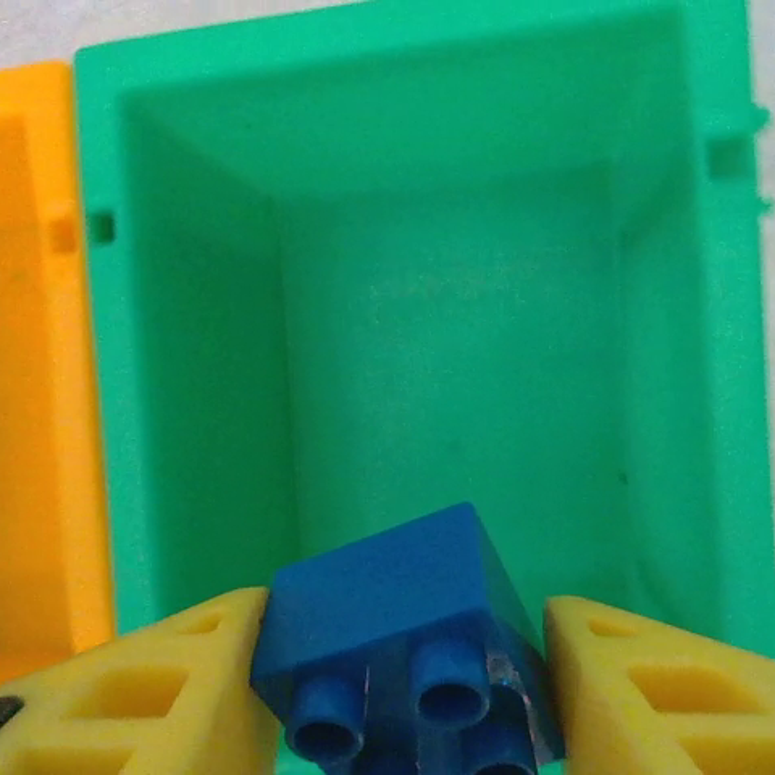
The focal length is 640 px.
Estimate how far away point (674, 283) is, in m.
0.119
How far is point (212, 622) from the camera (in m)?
0.081
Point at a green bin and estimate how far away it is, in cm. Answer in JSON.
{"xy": [425, 251], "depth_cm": 18.6}
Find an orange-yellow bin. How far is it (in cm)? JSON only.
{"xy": [0, 593], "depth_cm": 21.9}
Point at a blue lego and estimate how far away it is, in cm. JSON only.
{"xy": [399, 662], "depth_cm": 7.3}
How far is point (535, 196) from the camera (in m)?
0.179
